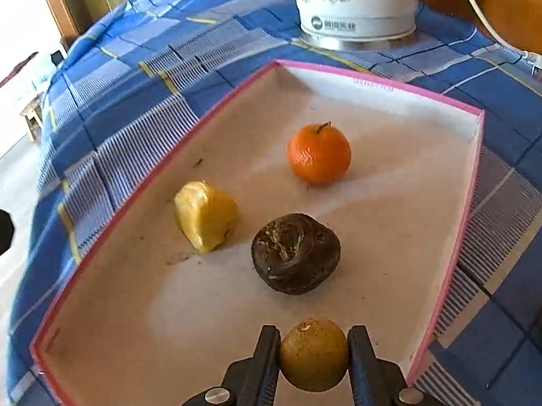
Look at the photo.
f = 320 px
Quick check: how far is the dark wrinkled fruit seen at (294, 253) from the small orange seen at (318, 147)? 7.0 centimeters
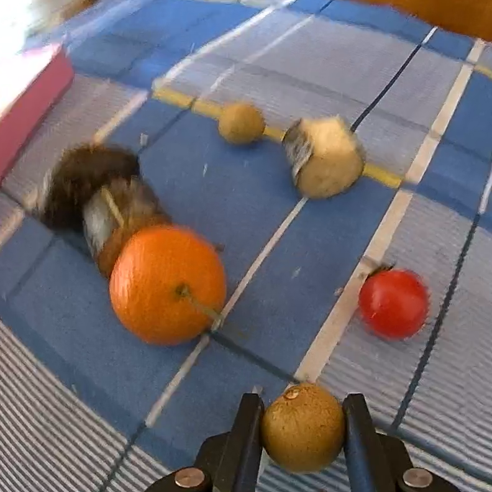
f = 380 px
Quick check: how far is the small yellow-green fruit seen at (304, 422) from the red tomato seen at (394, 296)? 5.5 centimeters
